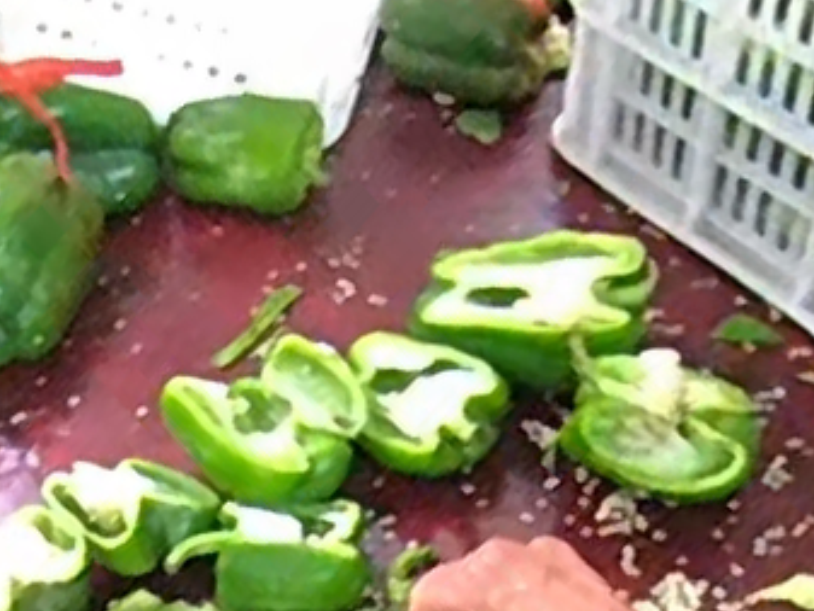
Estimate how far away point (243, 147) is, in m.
0.829
